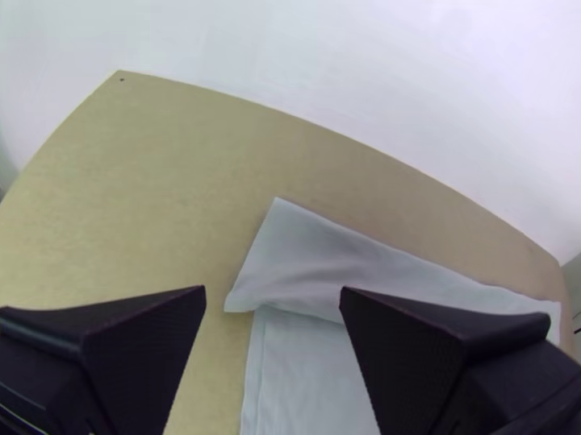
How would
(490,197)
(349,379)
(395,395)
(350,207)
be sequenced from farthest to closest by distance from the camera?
(490,197)
(350,207)
(349,379)
(395,395)

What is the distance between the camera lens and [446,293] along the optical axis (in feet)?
0.970

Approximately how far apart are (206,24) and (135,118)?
14.6 cm

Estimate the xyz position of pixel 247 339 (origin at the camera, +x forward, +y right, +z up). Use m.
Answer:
(0.195, -0.032, -0.092)

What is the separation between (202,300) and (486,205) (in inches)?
23.08

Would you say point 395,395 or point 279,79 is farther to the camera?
point 279,79

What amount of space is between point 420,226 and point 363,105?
0.597 feet

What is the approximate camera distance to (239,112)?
33.7 cm

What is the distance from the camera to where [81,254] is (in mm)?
177

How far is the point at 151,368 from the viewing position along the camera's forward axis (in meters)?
0.059

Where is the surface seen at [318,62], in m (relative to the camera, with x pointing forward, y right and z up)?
(0.313, 0.038, 0.196)

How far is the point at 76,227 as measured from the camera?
0.186 meters

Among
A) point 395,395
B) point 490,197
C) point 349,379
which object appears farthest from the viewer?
point 490,197

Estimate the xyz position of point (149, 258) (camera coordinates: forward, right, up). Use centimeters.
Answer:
(20.0, -11.1, -3.3)

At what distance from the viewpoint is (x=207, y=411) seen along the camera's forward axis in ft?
0.506

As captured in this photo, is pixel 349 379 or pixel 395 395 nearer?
pixel 395 395

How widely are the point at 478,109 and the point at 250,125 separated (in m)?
0.337

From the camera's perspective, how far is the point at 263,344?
197 mm

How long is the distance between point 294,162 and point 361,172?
0.309 feet

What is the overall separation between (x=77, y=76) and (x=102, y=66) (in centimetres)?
5.8

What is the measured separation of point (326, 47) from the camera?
29.5 centimetres

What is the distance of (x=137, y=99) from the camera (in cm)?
29.0

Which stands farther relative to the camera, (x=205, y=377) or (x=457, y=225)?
(x=457, y=225)
